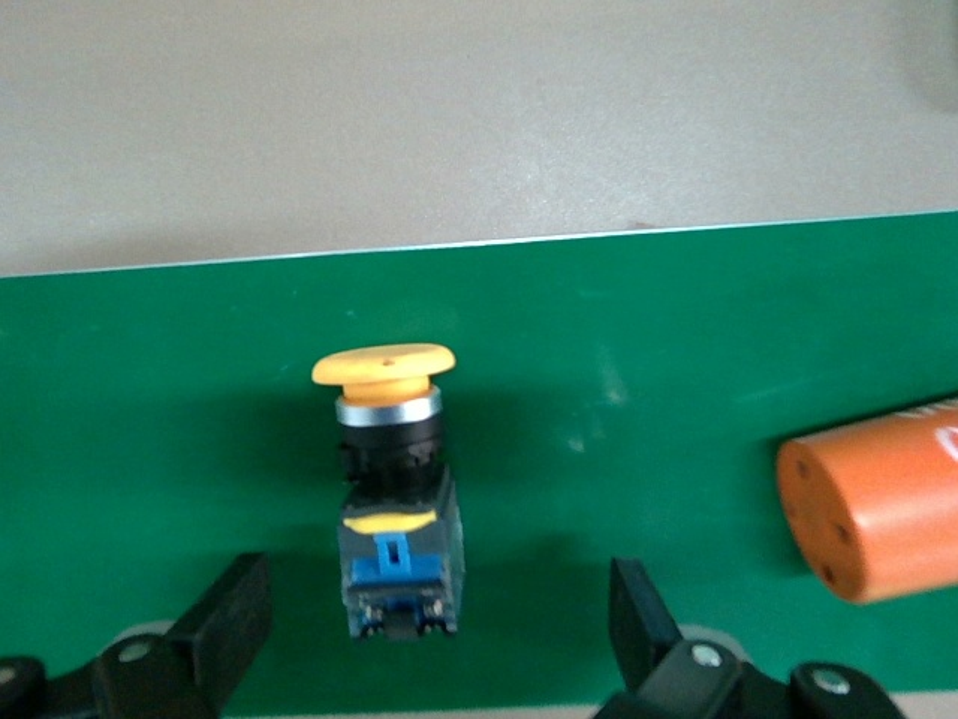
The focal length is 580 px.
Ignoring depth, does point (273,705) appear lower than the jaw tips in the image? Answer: Yes.
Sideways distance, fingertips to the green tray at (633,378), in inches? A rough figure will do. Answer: Probably 2 inches to the right.
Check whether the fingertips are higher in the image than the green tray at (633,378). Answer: No.
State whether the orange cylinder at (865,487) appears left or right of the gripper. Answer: Going by the photo, right.
